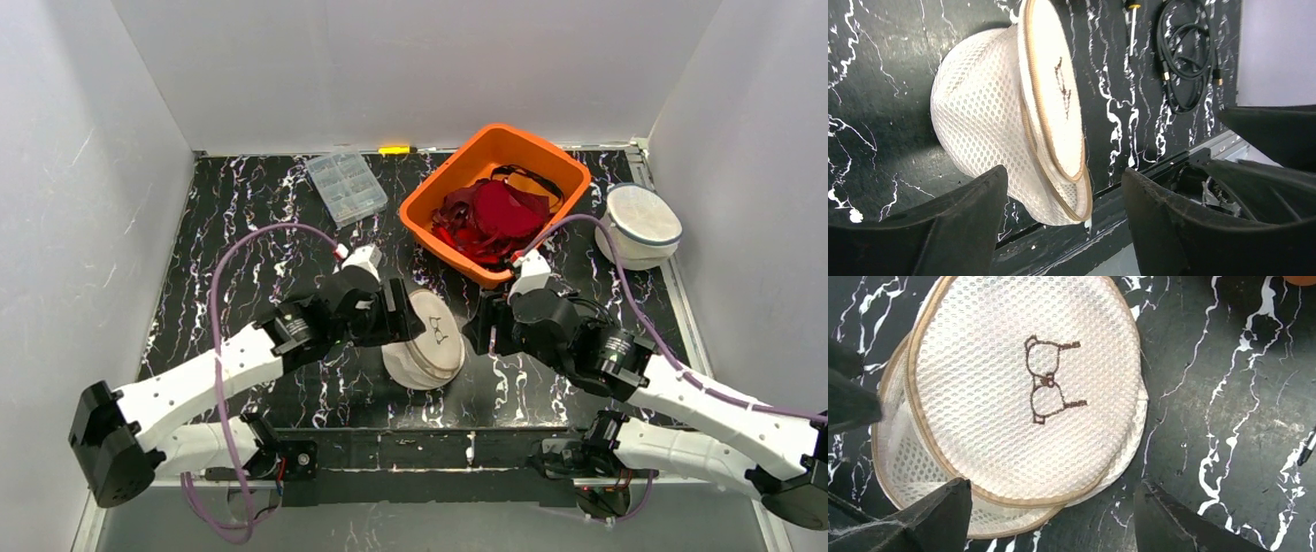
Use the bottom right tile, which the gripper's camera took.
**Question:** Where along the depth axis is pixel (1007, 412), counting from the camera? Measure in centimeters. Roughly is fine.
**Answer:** Approximately 26 cm.

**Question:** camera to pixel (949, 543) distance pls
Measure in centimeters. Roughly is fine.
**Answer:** Close to 12 cm.

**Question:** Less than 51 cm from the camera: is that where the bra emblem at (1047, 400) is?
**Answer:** Yes.

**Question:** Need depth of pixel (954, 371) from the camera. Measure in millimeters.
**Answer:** Depth: 242 mm.

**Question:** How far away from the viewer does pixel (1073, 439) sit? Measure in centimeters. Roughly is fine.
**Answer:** 28 cm or so.

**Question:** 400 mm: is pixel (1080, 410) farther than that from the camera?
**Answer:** No.

